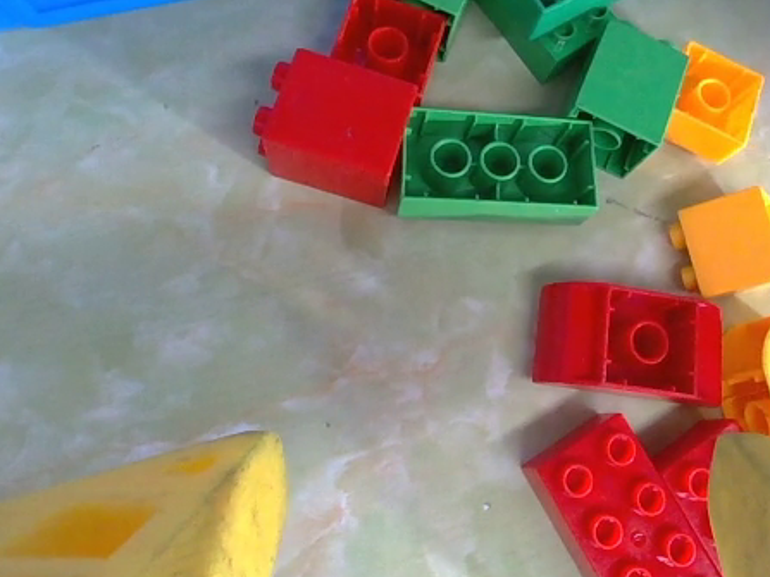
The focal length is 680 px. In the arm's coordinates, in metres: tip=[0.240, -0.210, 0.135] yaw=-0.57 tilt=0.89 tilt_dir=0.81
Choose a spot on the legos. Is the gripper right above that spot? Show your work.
Legos: pixel (498, 162)
Spot straight below the gripper: (406, 443)
Gap right in the picture ≈ 0.023 m
Gap up in the picture ≈ 0.088 m
Picture right, in the arm's axes = (cos(yaw), sin(yaw)) = (cos(-0.57), sin(-0.57)) = (0.842, -0.540)
Picture up, in the arm's axes = (-sin(yaw), cos(yaw)) = (0.540, 0.842)
Move = gap right × picture right + gap up × picture up = 0.023 × (0.842, -0.540) + 0.088 × (0.540, 0.842) = (0.067, 0.062) m
Target = tip + move = (0.240, -0.210) + (0.067, 0.062) = (0.307, -0.148) m
Distance to move = √(0.067² + 0.062²) = 0.091 m
Lined up (within 0.02 m)? 0.091 ≥ 0.02, so no
